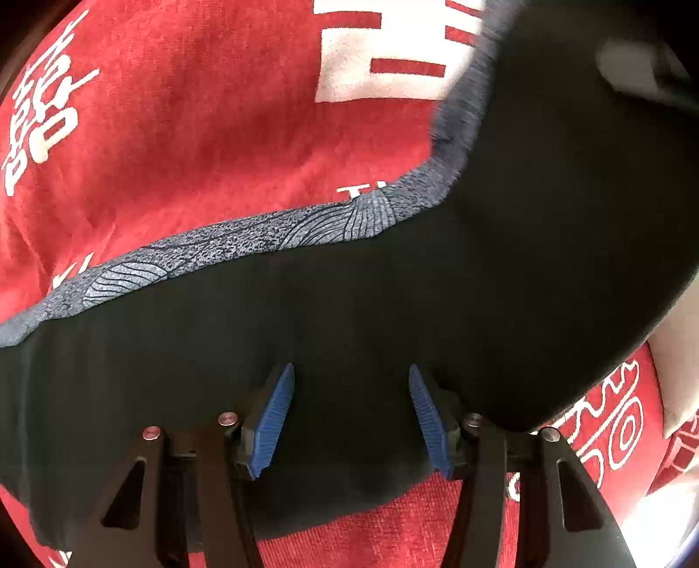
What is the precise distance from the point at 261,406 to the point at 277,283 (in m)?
0.082

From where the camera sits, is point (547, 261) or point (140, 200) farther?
point (140, 200)

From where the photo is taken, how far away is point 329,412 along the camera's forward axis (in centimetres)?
11.7

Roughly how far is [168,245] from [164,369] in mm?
88

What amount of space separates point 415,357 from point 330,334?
0.045 metres

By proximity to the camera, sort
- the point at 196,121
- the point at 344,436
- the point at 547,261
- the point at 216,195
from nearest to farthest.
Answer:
the point at 547,261 < the point at 344,436 < the point at 196,121 < the point at 216,195

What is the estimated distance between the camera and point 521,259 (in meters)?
0.101

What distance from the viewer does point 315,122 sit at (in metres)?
0.181

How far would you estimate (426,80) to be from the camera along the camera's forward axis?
169 mm

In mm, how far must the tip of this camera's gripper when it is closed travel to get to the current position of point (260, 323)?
55

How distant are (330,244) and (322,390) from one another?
89 millimetres

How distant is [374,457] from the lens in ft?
0.355

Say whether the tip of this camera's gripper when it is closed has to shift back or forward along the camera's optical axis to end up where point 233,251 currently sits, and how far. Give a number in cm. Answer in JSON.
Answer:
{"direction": "forward", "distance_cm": 3.2}

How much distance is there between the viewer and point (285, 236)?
0.533 feet

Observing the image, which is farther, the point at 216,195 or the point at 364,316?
the point at 216,195

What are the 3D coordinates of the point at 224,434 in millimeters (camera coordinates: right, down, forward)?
(-39, 41, 68)

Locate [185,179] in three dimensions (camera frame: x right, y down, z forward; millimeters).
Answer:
(-138, -99, 177)

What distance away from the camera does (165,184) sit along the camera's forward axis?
171 mm

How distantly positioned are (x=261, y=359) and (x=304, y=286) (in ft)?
0.155

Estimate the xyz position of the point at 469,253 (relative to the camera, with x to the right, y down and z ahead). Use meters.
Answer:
(0.063, -0.024, 0.132)

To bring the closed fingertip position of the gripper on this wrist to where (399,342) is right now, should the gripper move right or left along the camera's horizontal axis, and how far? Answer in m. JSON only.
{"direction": "right", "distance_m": 0.024}

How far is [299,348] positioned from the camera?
133 millimetres

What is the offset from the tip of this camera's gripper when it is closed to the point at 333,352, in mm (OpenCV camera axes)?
(-9, -8, 2)

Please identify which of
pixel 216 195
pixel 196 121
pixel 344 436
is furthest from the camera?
pixel 216 195

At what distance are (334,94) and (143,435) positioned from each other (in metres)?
0.235

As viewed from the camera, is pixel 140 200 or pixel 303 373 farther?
pixel 140 200

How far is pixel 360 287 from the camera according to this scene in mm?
151
